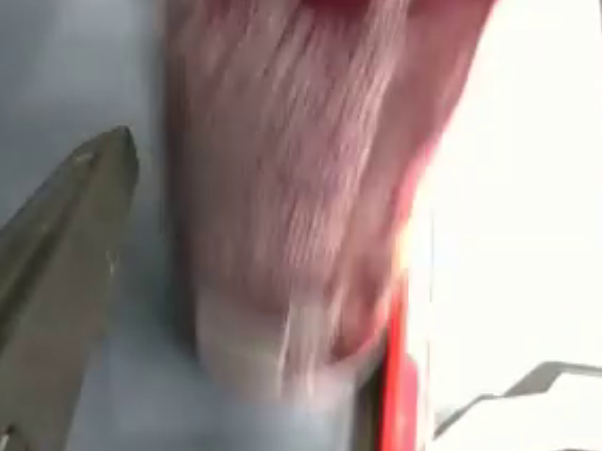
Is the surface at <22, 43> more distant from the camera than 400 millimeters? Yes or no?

No.

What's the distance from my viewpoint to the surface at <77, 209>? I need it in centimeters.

Approximately 10.6 centimeters.

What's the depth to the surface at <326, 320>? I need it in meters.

Roughly 0.176 meters.

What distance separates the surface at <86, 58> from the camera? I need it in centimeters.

I'd estimate 27.6 centimeters.

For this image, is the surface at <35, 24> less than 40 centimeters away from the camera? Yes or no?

Yes.

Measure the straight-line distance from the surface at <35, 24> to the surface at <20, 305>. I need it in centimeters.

Straight line: 22.5 centimeters.

